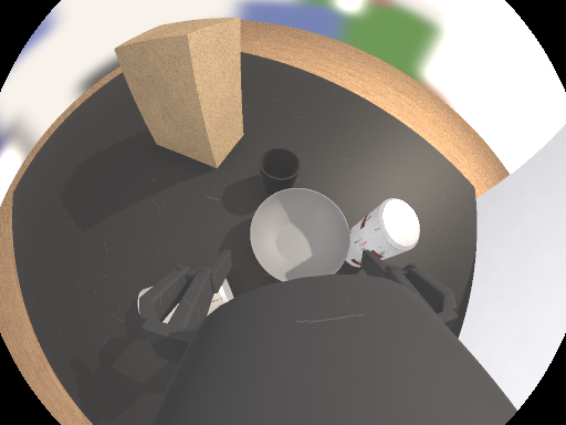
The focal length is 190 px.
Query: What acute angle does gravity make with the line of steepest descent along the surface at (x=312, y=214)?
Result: 52°
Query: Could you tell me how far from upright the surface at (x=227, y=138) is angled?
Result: 0°
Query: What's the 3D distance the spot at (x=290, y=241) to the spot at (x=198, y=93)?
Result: 246 millimeters
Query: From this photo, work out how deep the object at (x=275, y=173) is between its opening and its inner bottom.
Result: 56 millimeters
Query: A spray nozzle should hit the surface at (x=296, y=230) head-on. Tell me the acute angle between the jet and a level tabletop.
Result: 90°
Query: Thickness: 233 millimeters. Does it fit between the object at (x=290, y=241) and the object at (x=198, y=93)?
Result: No
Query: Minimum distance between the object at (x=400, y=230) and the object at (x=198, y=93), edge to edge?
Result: 253 millimeters
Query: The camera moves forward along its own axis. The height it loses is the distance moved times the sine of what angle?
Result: 65°
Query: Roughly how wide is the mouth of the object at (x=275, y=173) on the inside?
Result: 57 millimeters
